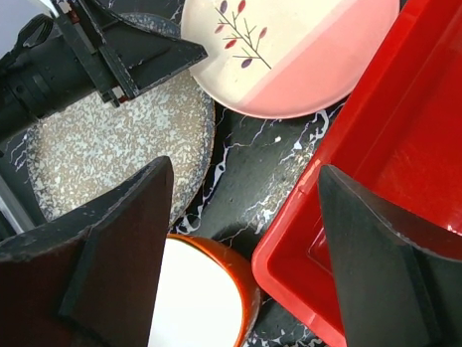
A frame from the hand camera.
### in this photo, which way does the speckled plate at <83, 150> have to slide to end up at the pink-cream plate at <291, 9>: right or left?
Right

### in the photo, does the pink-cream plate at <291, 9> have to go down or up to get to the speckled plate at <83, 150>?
Down

